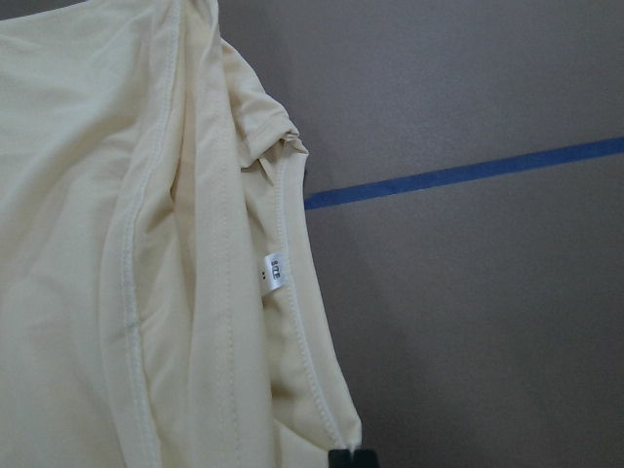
I wonder if pixel x=320, y=119 is further away from the camera than pixel x=250, y=245. Reply YES or NO. -> YES
Who's closer to the camera, pixel x=419, y=278 or pixel x=325, y=118? -> pixel x=419, y=278
Quick one: depth of pixel x=566, y=113 in inches? Round it. Digits only. -> 10
I'm trying to tell which is farther from the camera, pixel x=227, y=169 or pixel x=310, y=356. -> pixel x=227, y=169
